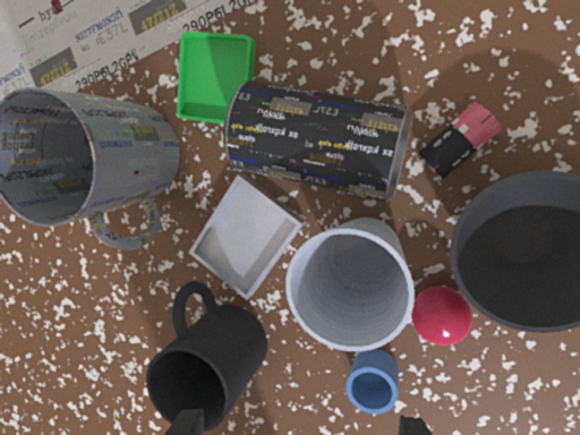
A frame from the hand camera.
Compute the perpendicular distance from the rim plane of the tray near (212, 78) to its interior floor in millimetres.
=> 8 millimeters.
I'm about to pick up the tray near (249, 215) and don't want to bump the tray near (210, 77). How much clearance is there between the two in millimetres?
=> 40 millimeters.
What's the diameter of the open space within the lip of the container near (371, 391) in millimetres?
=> 32 millimeters.
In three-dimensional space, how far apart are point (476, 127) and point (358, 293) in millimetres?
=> 144 millimeters.
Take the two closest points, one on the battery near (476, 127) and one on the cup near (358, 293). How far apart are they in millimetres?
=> 51 millimeters.
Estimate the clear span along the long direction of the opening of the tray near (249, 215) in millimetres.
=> 80 millimeters.
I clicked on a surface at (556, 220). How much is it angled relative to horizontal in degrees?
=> 44°.
